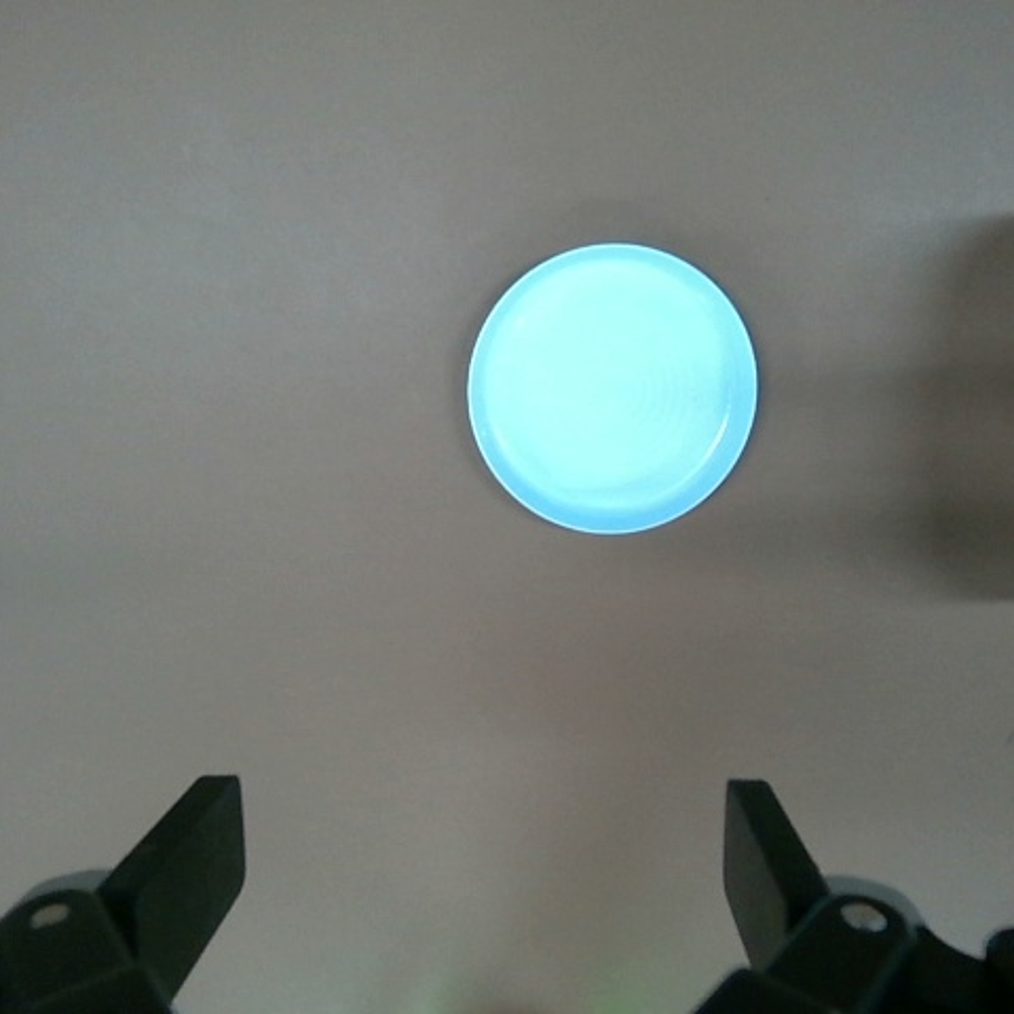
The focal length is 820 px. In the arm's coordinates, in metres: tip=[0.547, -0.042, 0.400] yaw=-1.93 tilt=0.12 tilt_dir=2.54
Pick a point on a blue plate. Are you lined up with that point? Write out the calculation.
Blue plate: at (613, 387)
Going straight down, the gripper lands at: (536, 488)
Error right in the image ~ 0.053 m
Error up in the image ~ 0.067 m
Image right, in the arm's axes = (cos(yaw), sin(yaw)) = (cos(-1.93), sin(-1.93)) = (-0.352, -0.936)
Image up, in the arm's axes = (-sin(yaw), cos(yaw)) = (0.936, -0.352)
Move = error right * image right + error up * image up = 0.053 * (-0.352, -0.936) + 0.067 * (0.936, -0.352) = (0.044, -0.073) m
Goal = tip + move = (0.547, -0.042) + (0.044, -0.073) = (0.591, -0.115) m
Distance to move = sqrt(0.044**2 + (-0.073)**2) = 0.085 m
Lined up (within 0.02 m)? 0.085 >= 0.02, so no
